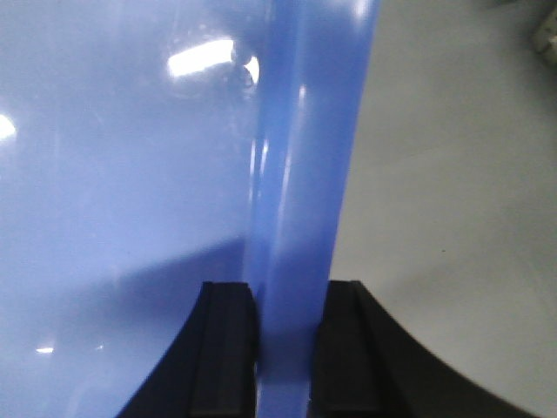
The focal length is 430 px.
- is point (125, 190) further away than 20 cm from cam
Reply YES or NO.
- NO
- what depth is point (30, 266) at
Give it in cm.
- 13.8 cm
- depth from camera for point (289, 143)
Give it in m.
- 0.100 m
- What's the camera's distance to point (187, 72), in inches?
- 5.0 in
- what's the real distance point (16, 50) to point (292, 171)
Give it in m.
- 0.089 m
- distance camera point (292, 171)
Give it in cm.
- 9.8 cm
